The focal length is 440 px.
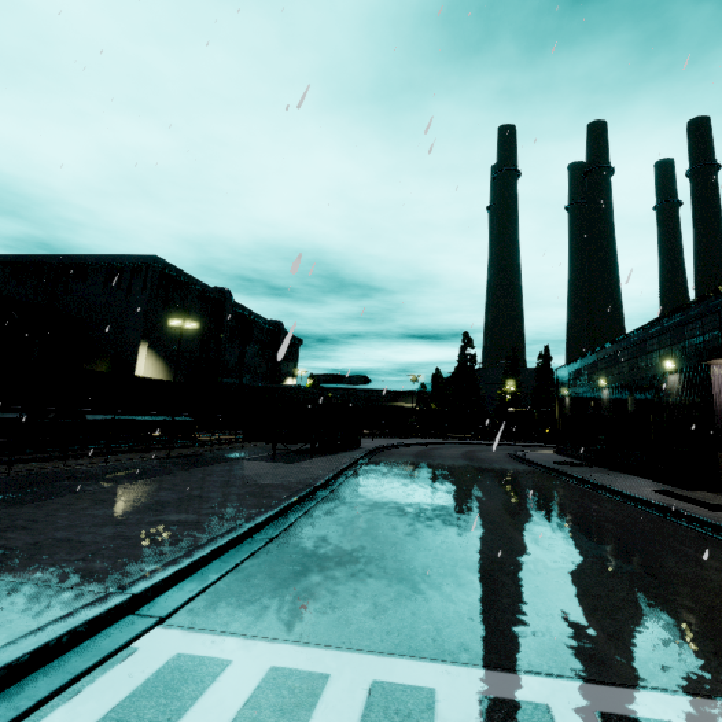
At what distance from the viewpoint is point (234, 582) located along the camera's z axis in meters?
6.96

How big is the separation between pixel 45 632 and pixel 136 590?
1130 millimetres

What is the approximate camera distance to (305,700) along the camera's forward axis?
166 inches

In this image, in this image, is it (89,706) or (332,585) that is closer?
(89,706)

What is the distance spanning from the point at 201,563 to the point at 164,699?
316cm

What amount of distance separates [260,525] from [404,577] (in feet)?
11.9

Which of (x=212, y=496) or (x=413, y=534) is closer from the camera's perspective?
(x=413, y=534)

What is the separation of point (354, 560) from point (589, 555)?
4960mm

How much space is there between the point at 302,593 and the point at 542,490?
47.3 ft

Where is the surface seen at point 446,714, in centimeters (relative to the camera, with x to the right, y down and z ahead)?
(78, 315, 405)

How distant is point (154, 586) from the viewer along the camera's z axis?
607cm

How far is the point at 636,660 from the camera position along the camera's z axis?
5010mm

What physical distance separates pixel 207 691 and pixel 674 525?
13.4 meters

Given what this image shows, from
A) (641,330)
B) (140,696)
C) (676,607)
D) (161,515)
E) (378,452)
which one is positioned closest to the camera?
(140,696)

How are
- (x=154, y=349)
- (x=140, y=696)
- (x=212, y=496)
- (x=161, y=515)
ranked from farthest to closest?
(x=154, y=349)
(x=212, y=496)
(x=161, y=515)
(x=140, y=696)

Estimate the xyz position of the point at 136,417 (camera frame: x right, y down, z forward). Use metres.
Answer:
(-13.75, 3.52, 28.22)

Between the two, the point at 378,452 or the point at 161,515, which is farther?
the point at 378,452

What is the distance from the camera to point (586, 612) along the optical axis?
626 centimetres

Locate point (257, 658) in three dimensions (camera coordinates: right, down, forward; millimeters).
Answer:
(-1076, 3144, 4901)

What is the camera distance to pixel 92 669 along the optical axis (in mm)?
4589

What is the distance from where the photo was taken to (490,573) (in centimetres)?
779

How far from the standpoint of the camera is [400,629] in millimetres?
5612

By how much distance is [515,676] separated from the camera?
4.67 metres
